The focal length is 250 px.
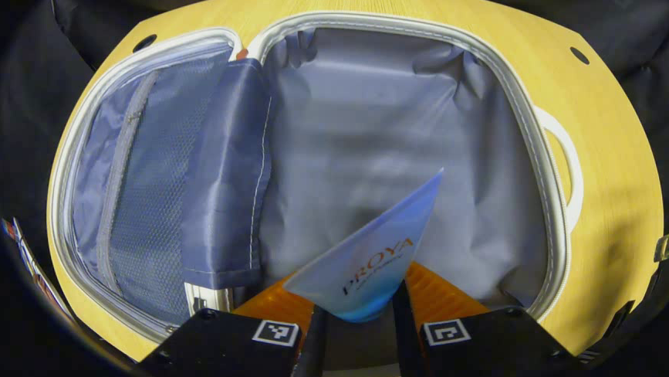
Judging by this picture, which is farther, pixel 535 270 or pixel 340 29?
pixel 340 29

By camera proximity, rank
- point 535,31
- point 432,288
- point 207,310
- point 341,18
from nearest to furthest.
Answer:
point 207,310, point 432,288, point 341,18, point 535,31

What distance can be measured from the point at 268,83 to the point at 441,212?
0.559ft

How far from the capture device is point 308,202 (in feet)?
0.57

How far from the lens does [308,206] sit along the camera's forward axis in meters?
0.17

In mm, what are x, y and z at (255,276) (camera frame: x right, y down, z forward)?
(-48, 60, 133)

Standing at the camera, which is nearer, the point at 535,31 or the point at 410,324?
the point at 410,324

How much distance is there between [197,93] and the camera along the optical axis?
16.2 centimetres

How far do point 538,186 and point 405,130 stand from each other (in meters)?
0.11

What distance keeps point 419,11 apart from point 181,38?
0.32 meters

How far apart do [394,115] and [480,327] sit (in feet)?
0.58

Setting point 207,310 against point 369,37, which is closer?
point 207,310

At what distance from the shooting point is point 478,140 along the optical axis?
171 millimetres

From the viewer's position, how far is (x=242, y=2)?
27.4 cm

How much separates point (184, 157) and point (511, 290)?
0.25m

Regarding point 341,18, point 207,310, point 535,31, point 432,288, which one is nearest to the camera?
point 207,310

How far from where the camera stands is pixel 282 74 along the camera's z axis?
0.18m

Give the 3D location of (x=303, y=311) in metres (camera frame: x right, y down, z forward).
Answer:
(-0.015, 0.062, 0.095)

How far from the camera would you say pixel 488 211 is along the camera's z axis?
6.20 inches

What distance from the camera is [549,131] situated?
0.19 meters

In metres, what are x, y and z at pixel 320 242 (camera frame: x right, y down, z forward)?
(-0.010, 0.042, 0.165)

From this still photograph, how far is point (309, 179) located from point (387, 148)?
6.5cm

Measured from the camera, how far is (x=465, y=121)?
180mm
